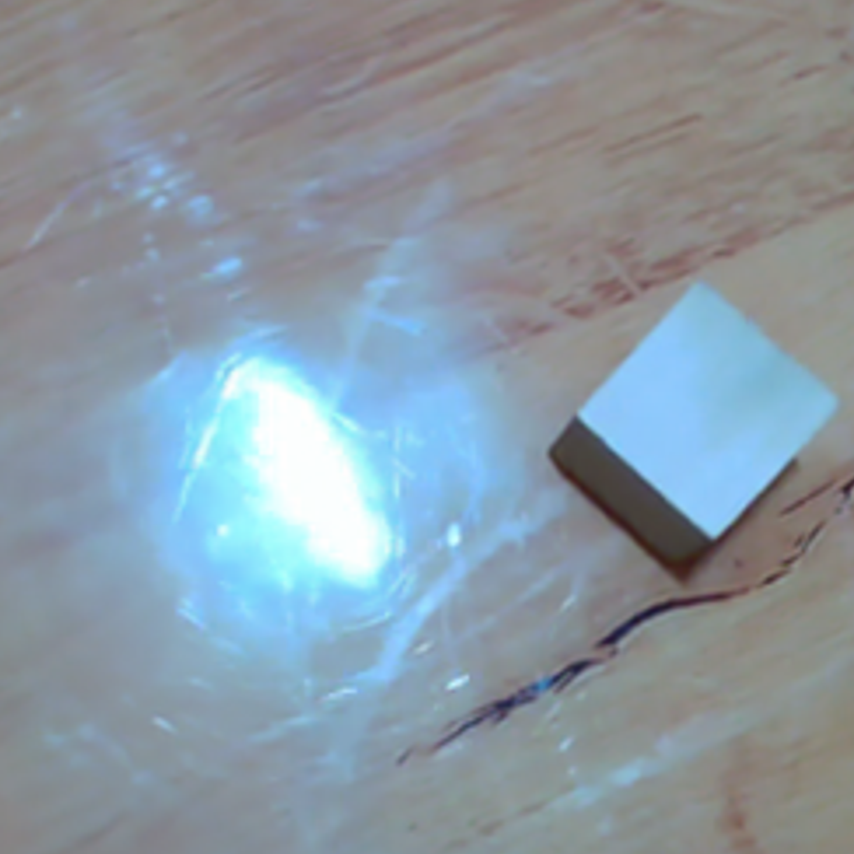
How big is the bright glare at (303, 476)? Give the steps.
True span ≈ 4.5 cm
Edge pixels: (245, 359), (359, 587)
Span in pixels = sqrt((359 - 245)^2 + (587 - 359)^2) = 255 px
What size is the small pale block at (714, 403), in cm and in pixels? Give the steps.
True span ≈ 3.9 cm
Edge pixels: (613, 516), (770, 341)
Span in pixels = sqrt((770 - 613)^2 + (516 - 341)^2) = 235 px
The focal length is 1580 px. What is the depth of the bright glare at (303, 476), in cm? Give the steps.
Distance = focal length * true span / span in pixels = 1580 * 4.5 / 255 = 27.9 cm
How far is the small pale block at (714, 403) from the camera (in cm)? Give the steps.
Distance = focal length * true span / span in pixels = 1580 * 3.9 / 235 = 26.2 cm
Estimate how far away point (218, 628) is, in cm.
27.8
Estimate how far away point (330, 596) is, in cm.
27.8
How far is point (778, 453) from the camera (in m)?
0.25
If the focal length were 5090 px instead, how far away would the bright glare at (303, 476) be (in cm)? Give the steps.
Distance = focal length * true span / span in pixels = 5090 * 4.5 / 255 = 89.8 cm
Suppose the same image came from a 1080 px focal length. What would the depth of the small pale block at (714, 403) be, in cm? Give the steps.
Distance = focal length * true span / span in pixels = 1080 * 3.9 / 235 = 17.9 cm
